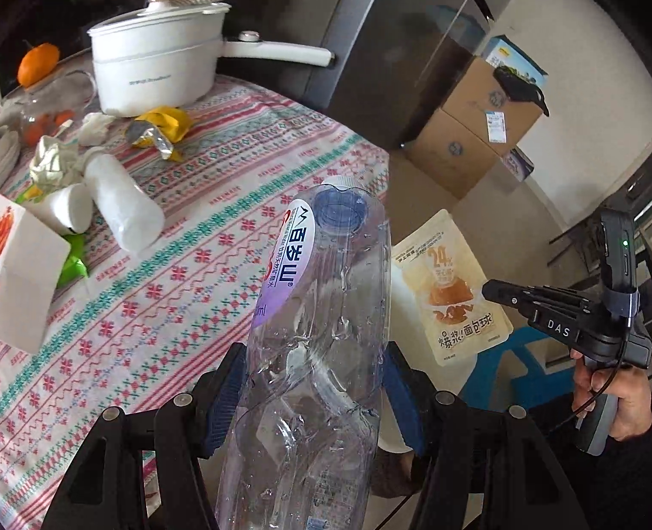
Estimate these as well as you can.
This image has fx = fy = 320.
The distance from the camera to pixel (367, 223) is 122 mm.
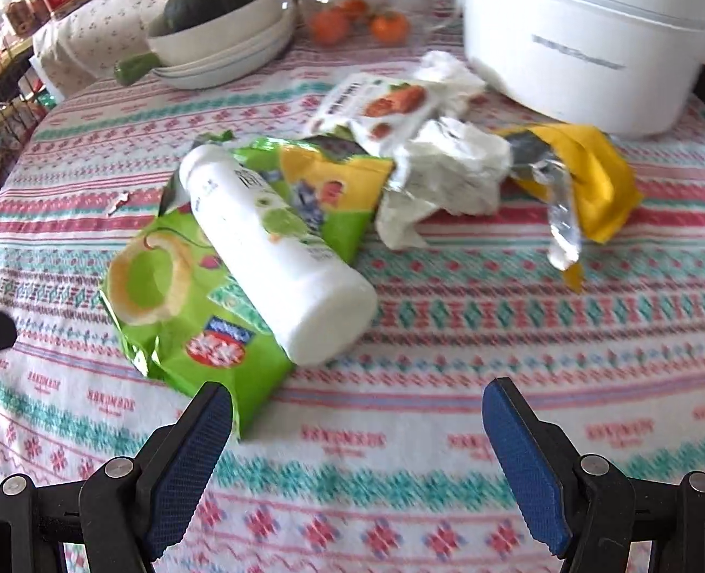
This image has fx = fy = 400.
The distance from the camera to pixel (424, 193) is 215 mm.
